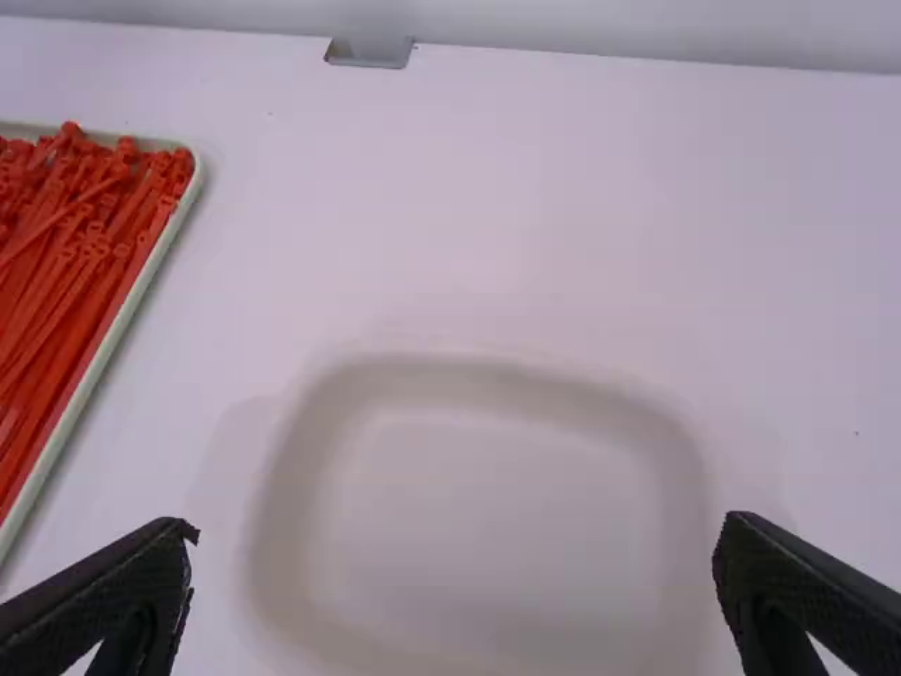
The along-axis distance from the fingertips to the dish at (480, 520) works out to 0.122 meters.
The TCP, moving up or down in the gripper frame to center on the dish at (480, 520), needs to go 0.110 meters down.
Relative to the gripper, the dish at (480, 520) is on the right.
